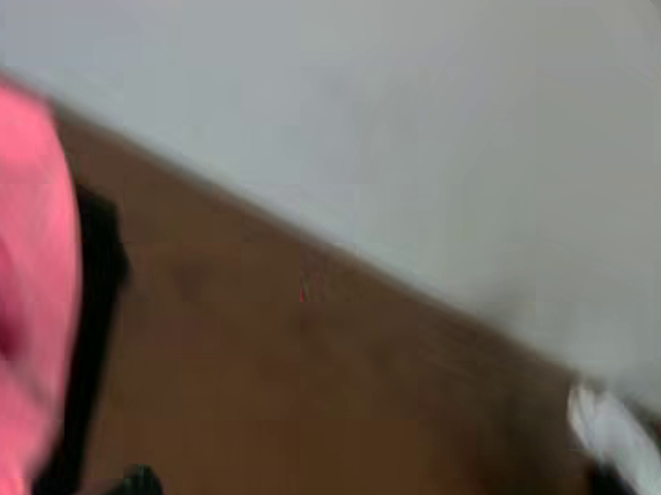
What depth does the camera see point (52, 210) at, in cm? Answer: It's roughly 31.0 cm from the lens.
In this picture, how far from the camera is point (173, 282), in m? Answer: 0.463 m from the camera.
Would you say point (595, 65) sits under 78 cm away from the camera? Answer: Yes
